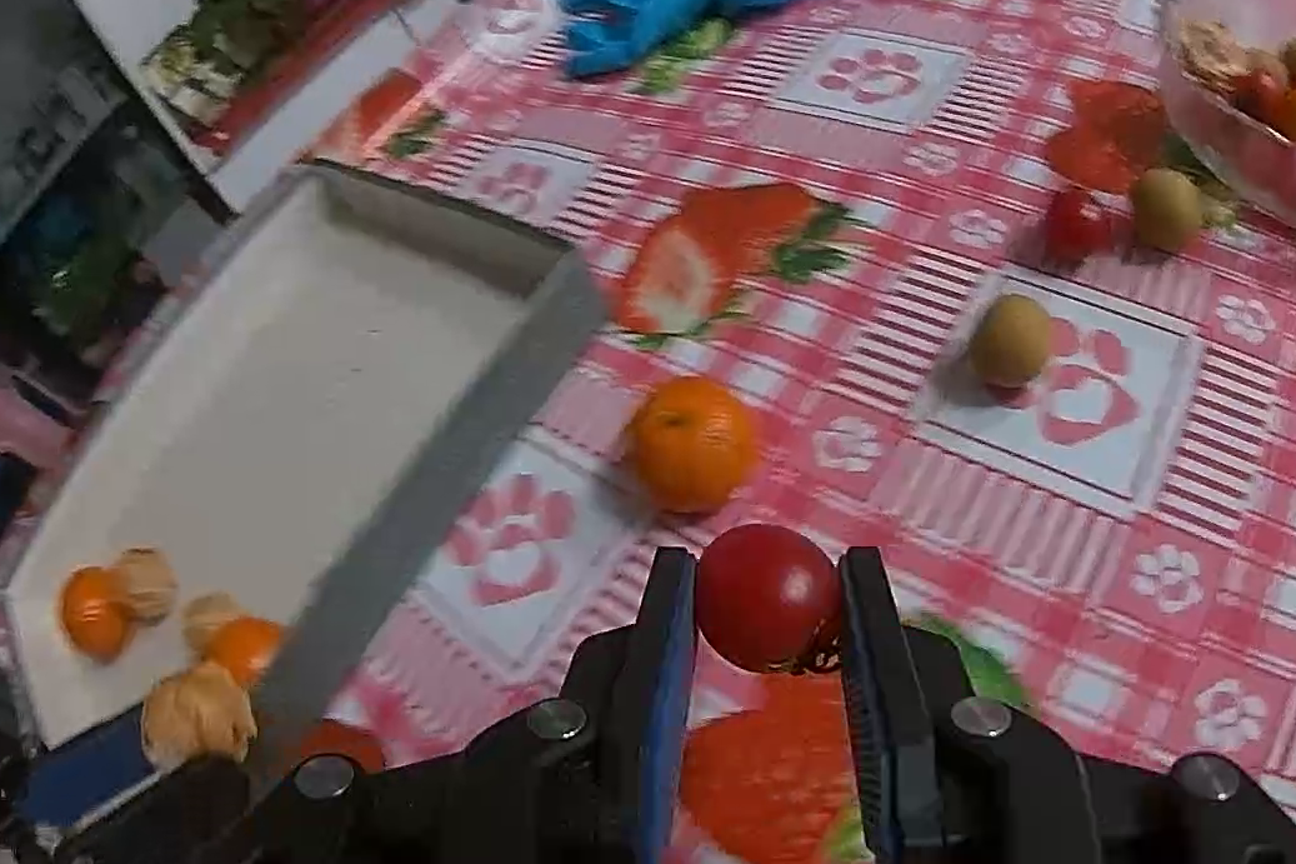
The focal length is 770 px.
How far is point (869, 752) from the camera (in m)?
0.08
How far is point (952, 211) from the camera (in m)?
0.26
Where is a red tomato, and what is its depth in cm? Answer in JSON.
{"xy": [770, 600], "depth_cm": 11.3}
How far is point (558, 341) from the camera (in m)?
0.25
